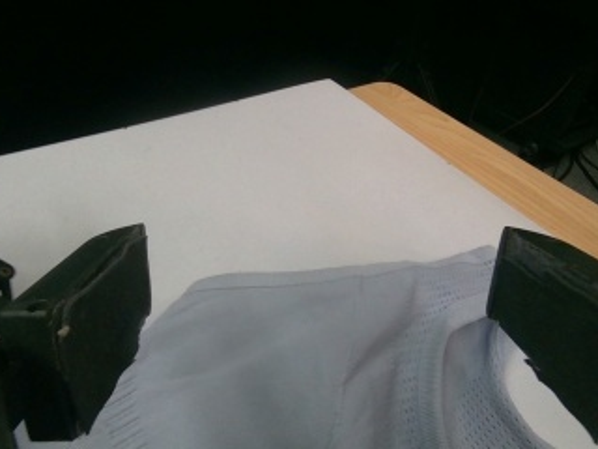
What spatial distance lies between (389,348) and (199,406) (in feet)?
0.30

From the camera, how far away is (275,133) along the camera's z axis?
1.337ft

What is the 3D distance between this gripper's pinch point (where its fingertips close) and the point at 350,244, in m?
0.19

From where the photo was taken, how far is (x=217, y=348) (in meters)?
0.20

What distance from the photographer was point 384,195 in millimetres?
343

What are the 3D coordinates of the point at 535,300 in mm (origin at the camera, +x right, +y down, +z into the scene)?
(45, 15, 80)

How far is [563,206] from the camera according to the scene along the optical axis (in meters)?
0.38

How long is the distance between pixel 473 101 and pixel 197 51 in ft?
3.57

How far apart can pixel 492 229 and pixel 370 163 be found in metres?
0.12

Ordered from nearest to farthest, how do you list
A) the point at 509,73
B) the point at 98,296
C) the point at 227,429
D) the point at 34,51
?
the point at 98,296
the point at 227,429
the point at 34,51
the point at 509,73

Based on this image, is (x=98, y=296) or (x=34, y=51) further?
(x=34, y=51)

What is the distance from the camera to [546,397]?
8.77 inches

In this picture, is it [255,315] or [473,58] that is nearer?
[255,315]

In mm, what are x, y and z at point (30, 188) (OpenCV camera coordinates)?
(-225, -30, 327)

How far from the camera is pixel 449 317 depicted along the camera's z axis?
0.706ft

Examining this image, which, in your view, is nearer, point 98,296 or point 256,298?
point 98,296

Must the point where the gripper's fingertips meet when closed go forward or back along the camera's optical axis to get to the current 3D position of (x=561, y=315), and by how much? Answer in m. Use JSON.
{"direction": "back", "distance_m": 0.038}

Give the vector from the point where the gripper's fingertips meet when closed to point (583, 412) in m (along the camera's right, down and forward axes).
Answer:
(0.045, 0.025, -0.042)

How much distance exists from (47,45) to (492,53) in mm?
1225

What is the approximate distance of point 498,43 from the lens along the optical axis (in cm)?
122.5

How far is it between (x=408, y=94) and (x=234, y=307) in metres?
0.41

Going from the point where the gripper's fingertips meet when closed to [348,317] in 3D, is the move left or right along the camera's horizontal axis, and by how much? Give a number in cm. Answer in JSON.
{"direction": "right", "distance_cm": 2.1}

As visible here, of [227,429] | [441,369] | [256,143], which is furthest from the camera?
[256,143]

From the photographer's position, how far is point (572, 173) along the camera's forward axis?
1451 mm

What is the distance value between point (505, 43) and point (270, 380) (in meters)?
1.34

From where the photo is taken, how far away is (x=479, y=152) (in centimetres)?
43.2

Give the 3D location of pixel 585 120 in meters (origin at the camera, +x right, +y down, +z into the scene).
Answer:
(1.017, -0.369, 1.489)
